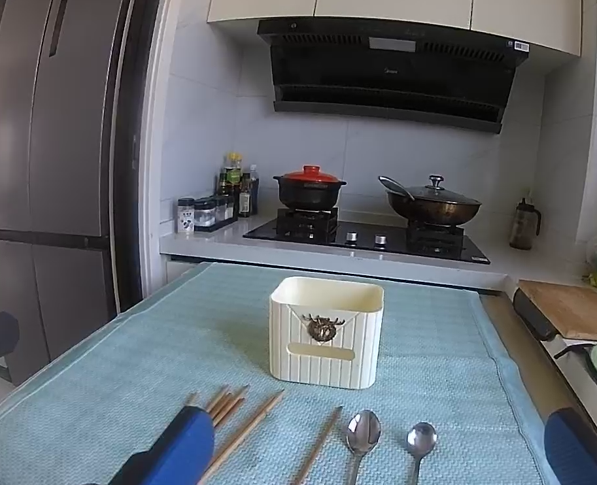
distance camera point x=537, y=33 Estimated at 39.4 in.
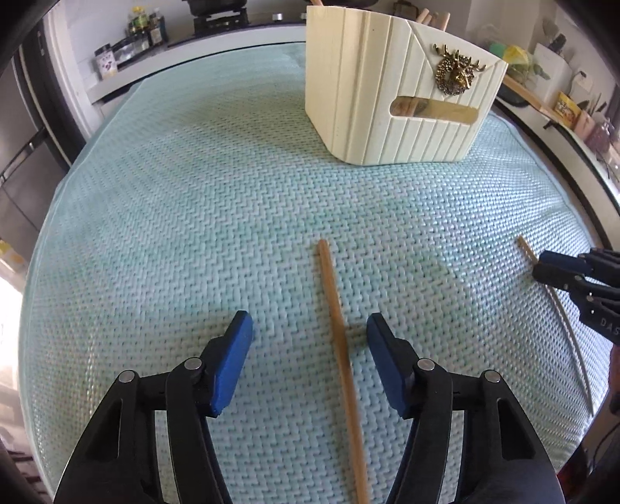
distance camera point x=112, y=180 Estimated at 7.3 in.
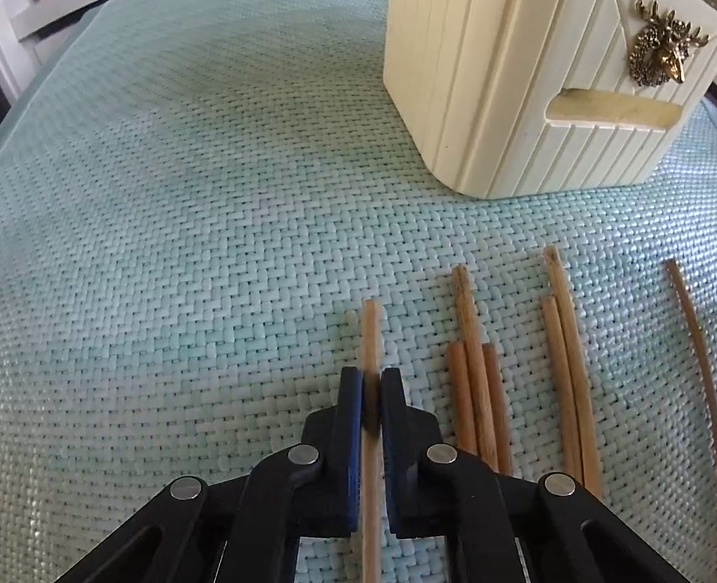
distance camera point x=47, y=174 Estimated at 7.2 in.
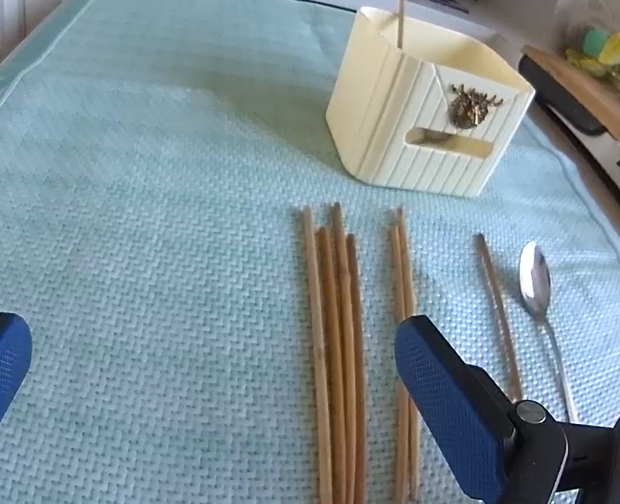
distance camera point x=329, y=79 Estimated at 20.8 in.
